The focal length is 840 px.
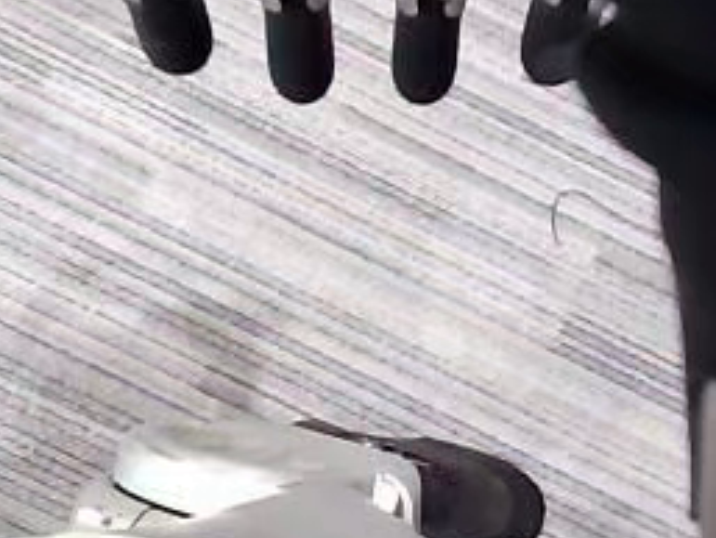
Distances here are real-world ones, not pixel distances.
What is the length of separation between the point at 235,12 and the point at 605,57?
57.4cm

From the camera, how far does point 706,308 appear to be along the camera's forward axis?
0.239ft

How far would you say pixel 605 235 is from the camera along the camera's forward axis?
598mm

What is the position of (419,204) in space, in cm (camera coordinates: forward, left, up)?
(59.4, -4.4, 4.5)

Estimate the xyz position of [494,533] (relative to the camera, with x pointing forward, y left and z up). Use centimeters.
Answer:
(54.5, -9.0, -17.4)

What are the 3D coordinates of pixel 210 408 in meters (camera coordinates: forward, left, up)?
(0.558, 0.096, -0.092)

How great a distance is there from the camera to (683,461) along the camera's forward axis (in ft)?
1.864

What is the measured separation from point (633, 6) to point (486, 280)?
0.528 meters

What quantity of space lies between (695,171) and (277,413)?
510mm

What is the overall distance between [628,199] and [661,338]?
10.3 cm

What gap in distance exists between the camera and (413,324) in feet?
1.892

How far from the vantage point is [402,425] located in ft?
1.848

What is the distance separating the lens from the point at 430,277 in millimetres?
584

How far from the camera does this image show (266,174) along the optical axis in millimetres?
590

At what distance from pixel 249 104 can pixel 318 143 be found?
5.6 cm

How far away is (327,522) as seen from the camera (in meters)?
0.234

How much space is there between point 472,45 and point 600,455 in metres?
0.307

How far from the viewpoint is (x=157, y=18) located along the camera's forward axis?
0.160 metres

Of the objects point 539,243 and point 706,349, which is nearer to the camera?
point 706,349
